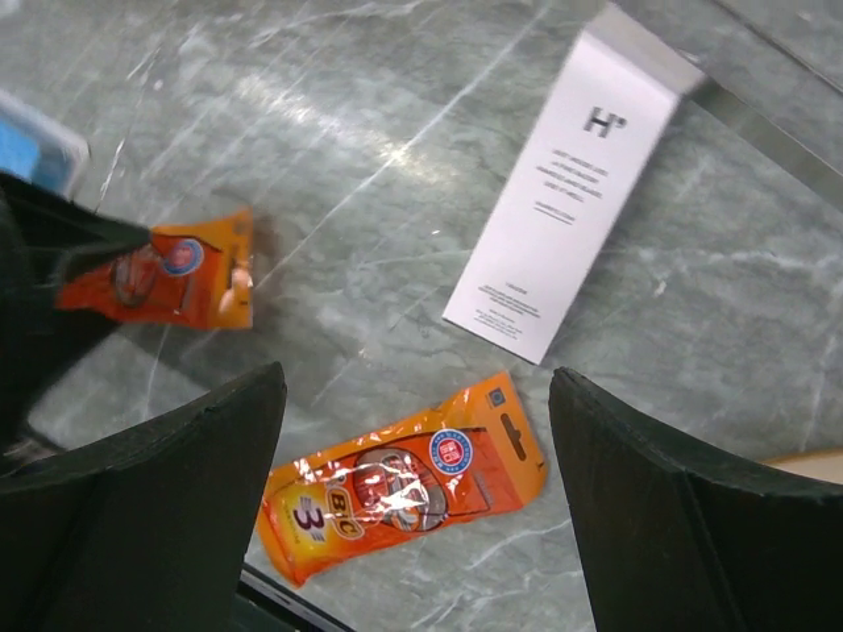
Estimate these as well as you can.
the orange packet at (461, 461) width estimate (cm): 6.4
depth to the orange packet at (461, 461) (cm): 28.5
the orange packet at (461, 461) overall length (cm): 17.9
